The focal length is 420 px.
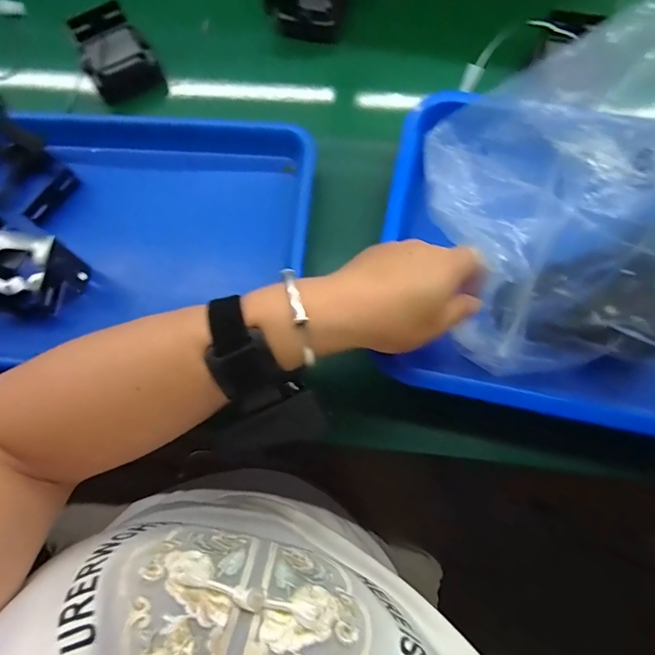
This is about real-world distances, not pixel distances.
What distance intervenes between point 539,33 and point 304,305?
38.3 cm

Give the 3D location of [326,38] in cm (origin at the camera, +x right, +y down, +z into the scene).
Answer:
(-0.1, -31.9, 46.7)

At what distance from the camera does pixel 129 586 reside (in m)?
0.206

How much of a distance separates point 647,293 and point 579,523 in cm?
65.8

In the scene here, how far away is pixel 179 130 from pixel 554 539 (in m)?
0.911

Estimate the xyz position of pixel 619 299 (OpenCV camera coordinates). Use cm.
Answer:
(21.7, -2.0, 31.7)

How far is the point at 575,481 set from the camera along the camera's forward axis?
2.691ft

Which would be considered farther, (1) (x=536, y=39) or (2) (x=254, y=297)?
(1) (x=536, y=39)

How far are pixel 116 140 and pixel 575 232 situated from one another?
42.8 cm

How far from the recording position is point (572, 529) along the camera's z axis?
79.2 centimetres

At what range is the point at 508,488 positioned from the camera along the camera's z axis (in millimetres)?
869

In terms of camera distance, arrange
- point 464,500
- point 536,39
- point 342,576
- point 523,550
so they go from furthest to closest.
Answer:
point 464,500, point 523,550, point 536,39, point 342,576

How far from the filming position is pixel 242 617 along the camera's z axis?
0.221m

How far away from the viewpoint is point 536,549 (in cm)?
80.8

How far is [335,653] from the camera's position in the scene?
21.2 centimetres

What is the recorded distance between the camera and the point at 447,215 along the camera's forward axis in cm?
32.8

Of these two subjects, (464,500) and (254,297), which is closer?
(254,297)

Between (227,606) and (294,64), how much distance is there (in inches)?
20.63

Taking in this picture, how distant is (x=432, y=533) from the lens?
2.914 feet

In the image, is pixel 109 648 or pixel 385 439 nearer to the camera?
pixel 109 648

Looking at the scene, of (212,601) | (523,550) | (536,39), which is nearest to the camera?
(212,601)

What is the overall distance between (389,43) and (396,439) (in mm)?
545

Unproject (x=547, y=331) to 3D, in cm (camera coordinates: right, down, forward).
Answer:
(16.7, 0.3, 32.4)
